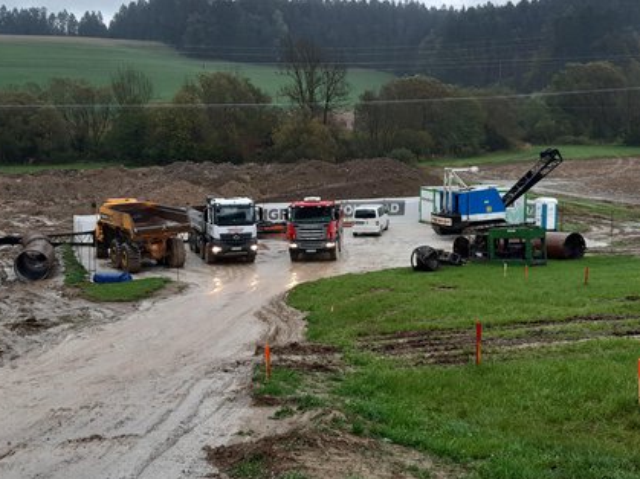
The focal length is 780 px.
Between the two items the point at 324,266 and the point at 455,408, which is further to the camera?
the point at 324,266

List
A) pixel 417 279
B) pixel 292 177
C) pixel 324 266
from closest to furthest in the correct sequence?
pixel 417 279 < pixel 324 266 < pixel 292 177

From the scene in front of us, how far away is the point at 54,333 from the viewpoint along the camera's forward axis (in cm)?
2378

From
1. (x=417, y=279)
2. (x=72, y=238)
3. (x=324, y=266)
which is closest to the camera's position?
(x=417, y=279)

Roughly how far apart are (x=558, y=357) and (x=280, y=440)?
655 cm

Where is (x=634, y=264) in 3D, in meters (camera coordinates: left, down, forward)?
(-13.37, 1.08, 32.58)

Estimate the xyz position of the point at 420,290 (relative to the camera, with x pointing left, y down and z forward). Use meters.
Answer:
(-3.37, 1.70, 25.95)

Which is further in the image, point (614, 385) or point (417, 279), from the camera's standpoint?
point (417, 279)

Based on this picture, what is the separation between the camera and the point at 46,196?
66.7 meters

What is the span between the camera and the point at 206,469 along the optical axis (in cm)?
1148

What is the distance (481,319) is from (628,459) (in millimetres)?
10599

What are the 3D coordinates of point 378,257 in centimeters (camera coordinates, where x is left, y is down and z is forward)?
(-292, 87, 3901)

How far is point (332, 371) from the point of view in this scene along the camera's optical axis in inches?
662

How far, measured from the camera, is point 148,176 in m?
74.8

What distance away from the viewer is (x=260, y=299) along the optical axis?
93.5 feet

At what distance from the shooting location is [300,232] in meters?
37.9

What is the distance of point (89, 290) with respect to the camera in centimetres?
3048

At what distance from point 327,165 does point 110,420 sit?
58.9 meters

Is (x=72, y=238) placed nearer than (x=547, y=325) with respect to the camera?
No

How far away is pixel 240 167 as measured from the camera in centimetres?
7909

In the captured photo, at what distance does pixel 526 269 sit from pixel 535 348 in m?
14.9

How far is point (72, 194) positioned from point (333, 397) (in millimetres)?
57695

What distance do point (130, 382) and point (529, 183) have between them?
2931 centimetres
